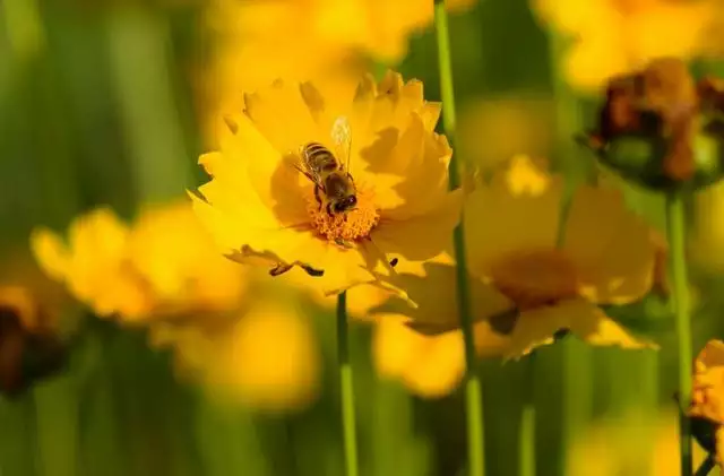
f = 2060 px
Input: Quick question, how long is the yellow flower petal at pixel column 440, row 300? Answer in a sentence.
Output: Measured along its longest side, the yellow flower petal at pixel column 440, row 300 is about 0.8 inches.
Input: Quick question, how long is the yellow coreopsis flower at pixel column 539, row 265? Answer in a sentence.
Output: Measured along its longest side, the yellow coreopsis flower at pixel column 539, row 265 is about 1.8 inches.
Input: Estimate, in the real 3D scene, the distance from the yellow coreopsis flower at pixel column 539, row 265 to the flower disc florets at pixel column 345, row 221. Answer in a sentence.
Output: The actual distance between the yellow coreopsis flower at pixel column 539, row 265 and the flower disc florets at pixel column 345, row 221 is close to 1.6 inches.
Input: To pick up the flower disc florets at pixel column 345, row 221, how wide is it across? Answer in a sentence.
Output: The width of the flower disc florets at pixel column 345, row 221 is 0.4 inches.
